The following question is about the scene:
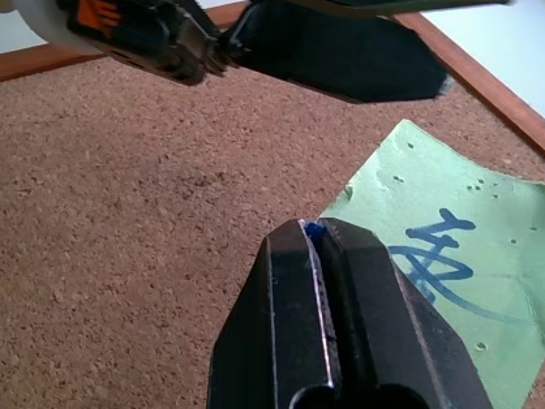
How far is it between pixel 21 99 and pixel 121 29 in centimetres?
13.9

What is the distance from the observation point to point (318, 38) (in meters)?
0.132

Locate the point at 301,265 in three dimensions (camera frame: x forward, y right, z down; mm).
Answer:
(75, 4, 9)

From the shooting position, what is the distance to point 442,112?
25.7cm

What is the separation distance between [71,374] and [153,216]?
0.066m

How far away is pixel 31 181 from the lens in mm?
198

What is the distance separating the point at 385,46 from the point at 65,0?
77 millimetres

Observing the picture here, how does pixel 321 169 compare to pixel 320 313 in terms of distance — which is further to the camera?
pixel 321 169

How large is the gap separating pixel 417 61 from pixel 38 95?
0.572 feet

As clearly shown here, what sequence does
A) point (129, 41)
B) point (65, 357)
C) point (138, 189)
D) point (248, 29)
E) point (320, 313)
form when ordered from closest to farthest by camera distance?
point (320, 313) → point (129, 41) → point (248, 29) → point (65, 357) → point (138, 189)

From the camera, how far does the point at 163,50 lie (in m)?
0.113

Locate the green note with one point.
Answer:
(477, 259)

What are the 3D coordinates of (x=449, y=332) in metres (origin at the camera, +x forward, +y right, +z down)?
(0.068, 0.024, 0.017)

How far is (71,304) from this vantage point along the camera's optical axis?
0.169 metres

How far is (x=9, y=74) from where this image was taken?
22.9 cm

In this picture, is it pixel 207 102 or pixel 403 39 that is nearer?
pixel 403 39

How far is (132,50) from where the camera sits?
0.114 metres

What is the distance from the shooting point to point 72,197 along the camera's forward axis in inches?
7.74
